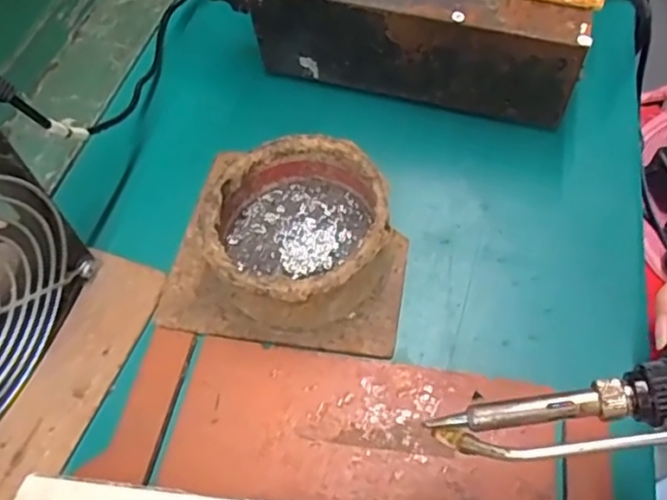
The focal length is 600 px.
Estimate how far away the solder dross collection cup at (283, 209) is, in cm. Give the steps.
Endpoints: (200, 217), (389, 217)
Real size ≈ 8.8 cm
Size in the image = 389 − 200 = 189 px
Distance from the camera = focal length × real size ÷ size in the image = 600 × 8.8 ÷ 189 = 27.9 cm
